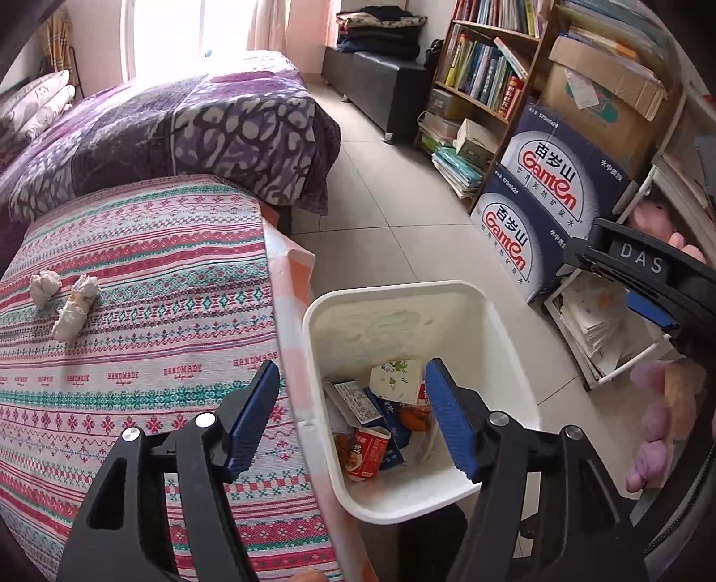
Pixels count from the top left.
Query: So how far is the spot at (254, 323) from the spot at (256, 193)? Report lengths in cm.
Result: Approximately 33.3 cm.
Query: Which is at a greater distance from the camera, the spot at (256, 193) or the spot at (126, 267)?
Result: That would be the spot at (256, 193).
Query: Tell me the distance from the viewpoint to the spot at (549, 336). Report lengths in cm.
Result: Roughly 62.6 cm from the viewpoint.
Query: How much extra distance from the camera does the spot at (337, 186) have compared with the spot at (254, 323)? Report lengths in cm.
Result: Roughly 60.5 cm farther from the camera.
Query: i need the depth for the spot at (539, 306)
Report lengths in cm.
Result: Approximately 68.4 cm.
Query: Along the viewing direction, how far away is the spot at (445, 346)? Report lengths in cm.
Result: It's roughly 38.5 cm from the lens.
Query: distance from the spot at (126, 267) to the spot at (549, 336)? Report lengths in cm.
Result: Around 92.0 cm.
